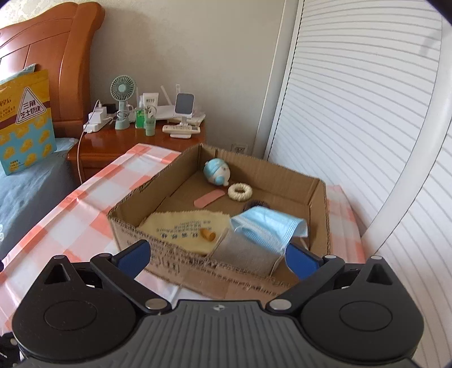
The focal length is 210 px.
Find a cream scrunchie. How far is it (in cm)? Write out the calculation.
Position in the image: (240, 192)
Edges: (227, 192), (252, 192)
Size in the image = 252 - 227 = 25 px
Actual size: about 4.6 cm
Distance from the camera = focal length * actual size / size in the image = 210 * 4.6 / 25 = 38.6 cm
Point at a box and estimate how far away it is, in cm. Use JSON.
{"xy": [175, 269], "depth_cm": 22.0}
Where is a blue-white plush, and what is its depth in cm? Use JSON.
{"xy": [216, 173], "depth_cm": 37.5}
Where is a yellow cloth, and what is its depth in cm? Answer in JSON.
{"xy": [175, 229], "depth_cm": 29.1}
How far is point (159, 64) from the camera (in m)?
0.786
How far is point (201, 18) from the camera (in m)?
0.672
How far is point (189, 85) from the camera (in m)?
0.865
